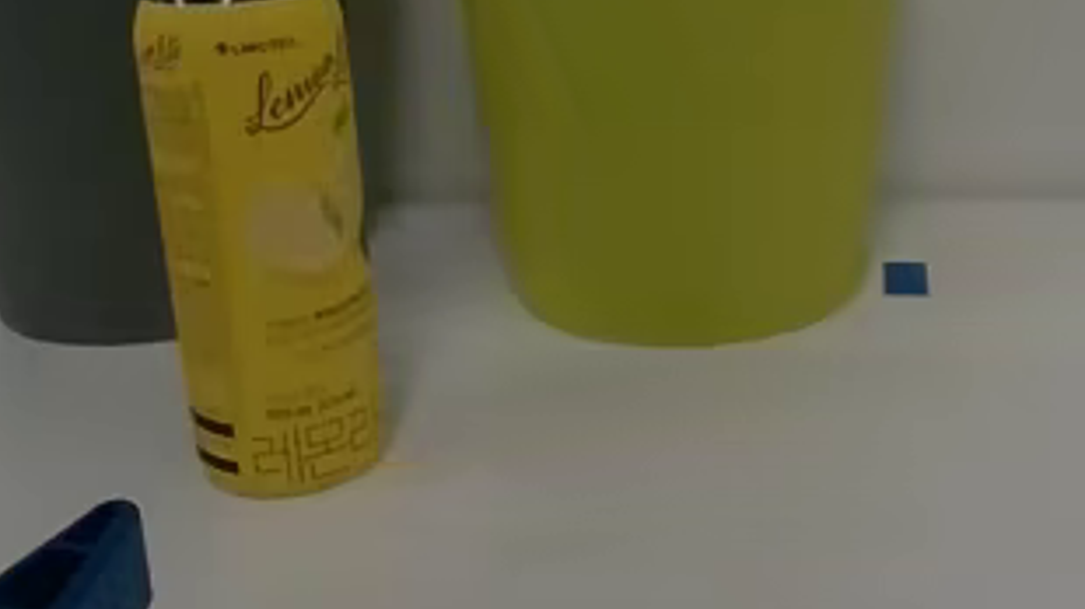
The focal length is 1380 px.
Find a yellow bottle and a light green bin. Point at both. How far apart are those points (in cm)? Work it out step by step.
Yellow bottle: at (246, 92), depth: about 40.4 cm
Light green bin: at (684, 29), depth: about 49.5 cm
Offset in the image plane: about 13.3 cm
Depth offset = 49.5 - 40.4 = 9.1 cm
Total distance = sqrt(offset in the image plane^2 + depth offset^2) = sqrt(13.3^2 + 9.1^2) = 16.1 cm
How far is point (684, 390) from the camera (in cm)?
50.6
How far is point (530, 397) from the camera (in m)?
0.505
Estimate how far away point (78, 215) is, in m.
0.541
